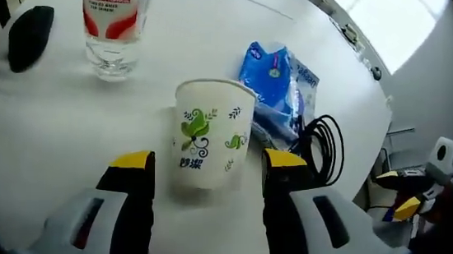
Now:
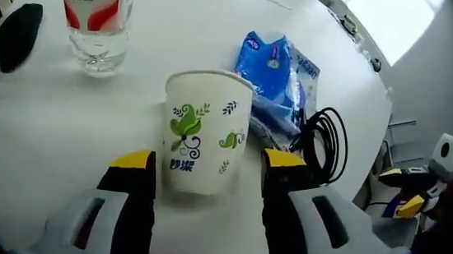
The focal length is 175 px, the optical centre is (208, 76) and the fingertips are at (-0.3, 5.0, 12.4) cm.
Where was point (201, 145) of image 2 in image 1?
[209, 145]
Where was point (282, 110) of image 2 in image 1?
[282, 117]
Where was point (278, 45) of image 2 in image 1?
[279, 55]
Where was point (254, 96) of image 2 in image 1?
[256, 103]
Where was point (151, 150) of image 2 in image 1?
[152, 150]
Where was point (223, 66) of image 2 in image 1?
[228, 75]
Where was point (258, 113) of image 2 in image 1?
[259, 119]
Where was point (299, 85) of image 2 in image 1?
[298, 94]
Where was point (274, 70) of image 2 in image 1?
[275, 79]
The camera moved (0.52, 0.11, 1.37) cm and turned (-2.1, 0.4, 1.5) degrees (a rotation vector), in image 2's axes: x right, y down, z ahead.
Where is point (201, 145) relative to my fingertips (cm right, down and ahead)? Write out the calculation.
Match in image 1: (209, 145)
Lens distortion: small
Corrected for the turn = (209, 145) rotated by (2.1, -0.4, -1.5) degrees = (209, 138)
Disparity in x = 209 - 201 = 8 px, too small to triangulate
Depth ≈ 9.1 cm
Right of the camera ≈ -0.4 cm
Down from the camera ≈ 3.8 cm
Offset = (right, down, depth) - fingertips = (-0.4, 3.8, 9.1) - (-0.3, 5.0, 12.4) = (-0.1, -1.2, -3.3) cm
Is that point where the fingertips would close? maybe
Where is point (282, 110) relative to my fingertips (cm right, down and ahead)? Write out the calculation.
Match in image 1: (282, 117)
Lens distortion: small
Corrected for the turn = (282, 117) rotated by (2.1, -0.4, -1.5) degrees = (281, 108)
Disparity in y = 108 - 110 = -2 px, too small to triangulate
Depth ≈ 15.8 cm
Right of the camera ≈ 7.3 cm
Down from the camera ≈ 3.3 cm
Offset = (right, down, depth) - fingertips = (7.3, 3.3, 15.8) - (-0.3, 5.0, 12.4) = (7.6, -1.7, 3.4) cm
Is that point where the fingertips would close? no
